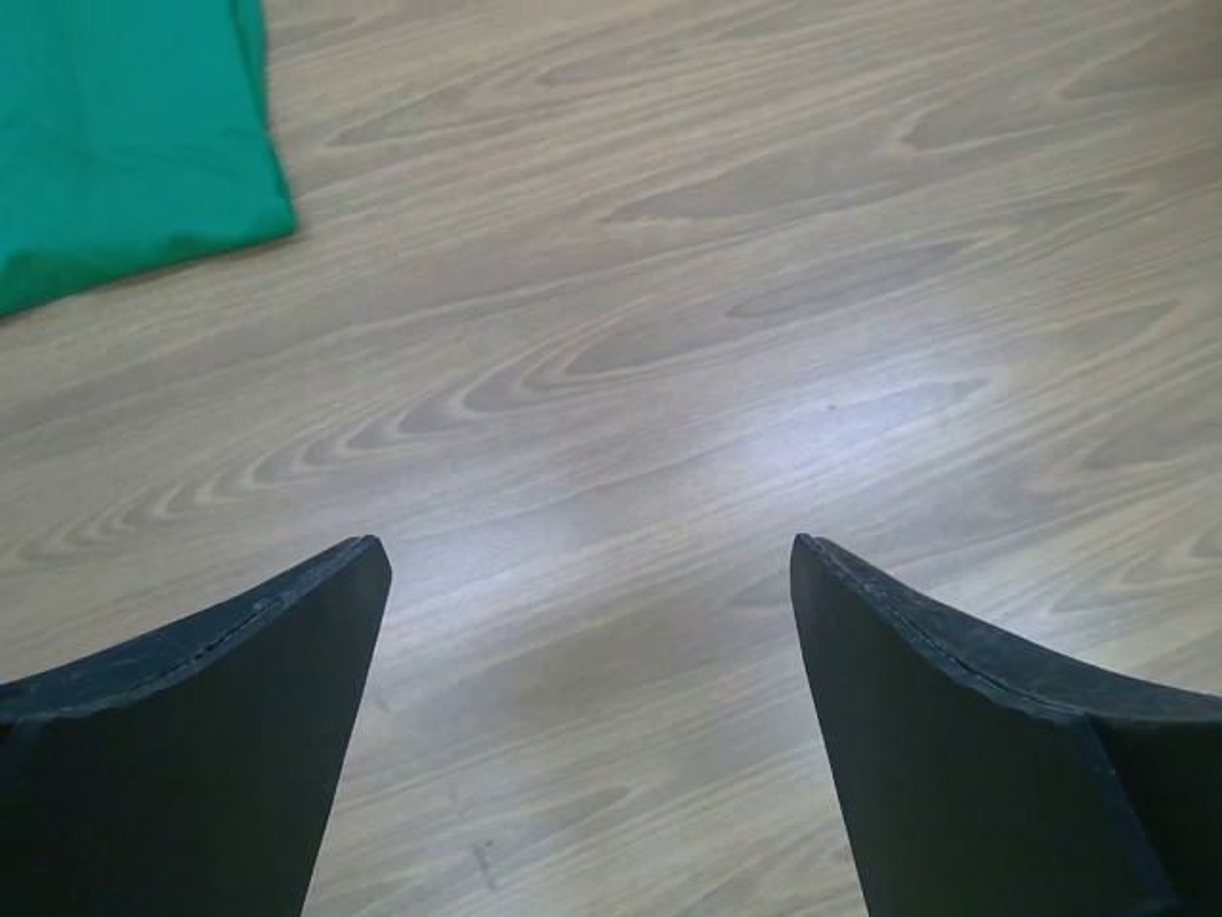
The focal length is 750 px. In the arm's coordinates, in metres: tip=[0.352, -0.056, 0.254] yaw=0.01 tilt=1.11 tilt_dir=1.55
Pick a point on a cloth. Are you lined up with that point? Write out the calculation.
Cloth: pixel (138, 153)
Where the gripper would land, going straight down: (577, 604)
Gap right in the image ≈ -0.226 m
Gap up in the image ≈ 0.225 m
Image right, in the arm's axes = (cos(yaw), sin(yaw)) = (cos(0.01), sin(0.01)) = (1.000, 0.010)
Image up, in the arm's axes = (-sin(yaw), cos(yaw)) = (-0.010, 1.000)
Move = gap right * image right + gap up * image up = -0.226 * (1.000, 0.010) + 0.225 * (-0.010, 1.000) = (-0.228, 0.223) m
Target = tip + move = (0.352, -0.056) + (-0.228, 0.223) = (0.124, 0.167) m
Length of the move = sqrt((-0.228)^2 + 0.223^2) = 0.319 m
Lined up (within 0.02 m)? 0.319 >= 0.02, so no
